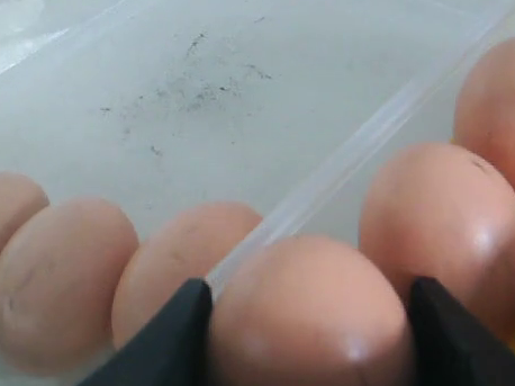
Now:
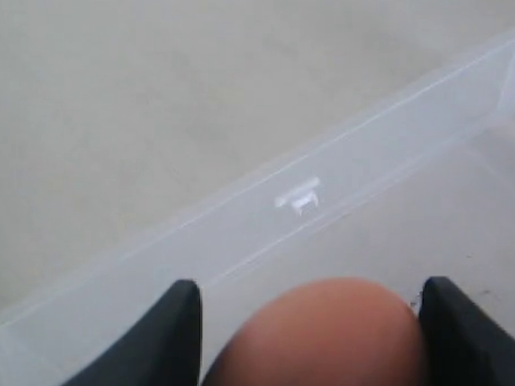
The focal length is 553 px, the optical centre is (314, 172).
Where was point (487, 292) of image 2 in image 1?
[261, 21]
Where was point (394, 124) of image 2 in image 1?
out of view
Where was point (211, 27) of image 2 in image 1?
out of view
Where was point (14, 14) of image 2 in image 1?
out of view
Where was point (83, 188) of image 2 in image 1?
out of view
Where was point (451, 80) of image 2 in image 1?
out of view
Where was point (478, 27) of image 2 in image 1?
out of view
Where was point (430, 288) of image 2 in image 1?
on the gripper
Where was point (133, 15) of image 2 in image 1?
out of view
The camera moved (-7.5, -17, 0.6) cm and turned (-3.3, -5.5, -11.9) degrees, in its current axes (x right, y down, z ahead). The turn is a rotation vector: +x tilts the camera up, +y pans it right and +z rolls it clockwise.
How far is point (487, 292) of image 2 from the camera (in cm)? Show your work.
Match in image 1: (261, 21)
Lens distortion: small
With the camera's turn undone = (261, 21) rotated by (3.3, 5.5, 11.9) degrees = (349, -16)
Parallax in y = -16 - 292 = -308 px
Pixels from centre = -16 - 172 = -188 px
Depth = (focal length * move down - pixels from centre * move ahead) / parallax = (553 * (-17) - (-188) * 0.6) / (-308) = (-9401 - (-112.8)) / (-308) = -9288.2 / (-308) = 30.2 cm
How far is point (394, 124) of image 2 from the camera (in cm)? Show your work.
Match in image 1: out of view, so can't triangulate
Depth: about 32.2 cm
